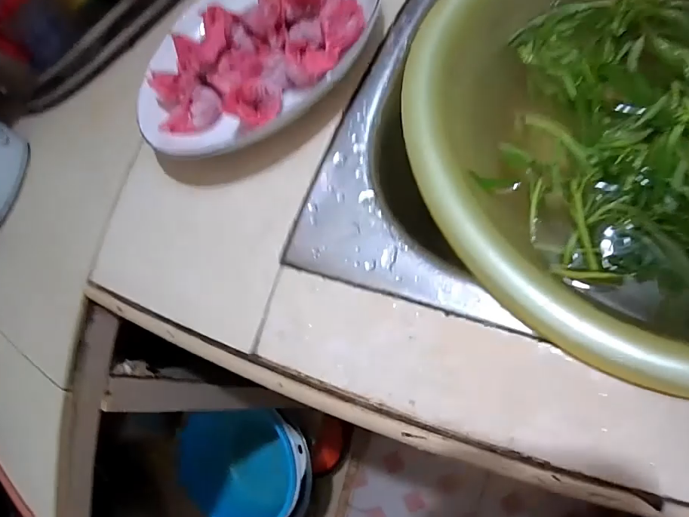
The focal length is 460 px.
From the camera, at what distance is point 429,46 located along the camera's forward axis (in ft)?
0.901

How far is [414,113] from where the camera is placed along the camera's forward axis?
0.262m

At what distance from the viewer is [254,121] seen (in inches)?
11.19

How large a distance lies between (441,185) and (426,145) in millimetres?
27

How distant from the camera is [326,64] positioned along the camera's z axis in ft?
0.867

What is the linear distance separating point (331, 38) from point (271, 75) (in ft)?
0.145

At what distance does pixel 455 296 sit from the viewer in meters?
0.226

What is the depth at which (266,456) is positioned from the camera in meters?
0.862

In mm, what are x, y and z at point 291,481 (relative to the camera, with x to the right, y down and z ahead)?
(-111, 382, 748)

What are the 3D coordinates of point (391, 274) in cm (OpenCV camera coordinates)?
(2.5, 0.9, 24.2)

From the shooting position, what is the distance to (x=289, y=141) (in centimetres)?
28.9

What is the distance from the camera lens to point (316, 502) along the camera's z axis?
41.43 inches

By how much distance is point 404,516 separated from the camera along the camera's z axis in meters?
0.977

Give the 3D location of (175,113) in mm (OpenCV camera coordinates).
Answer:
(-127, -105, 309)
